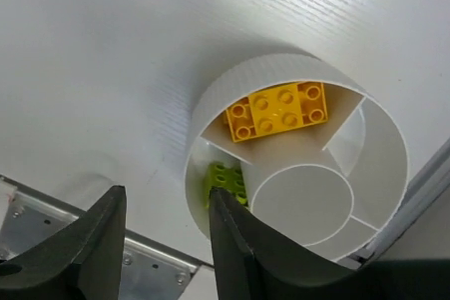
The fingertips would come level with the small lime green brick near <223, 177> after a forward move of 10.1 cm.
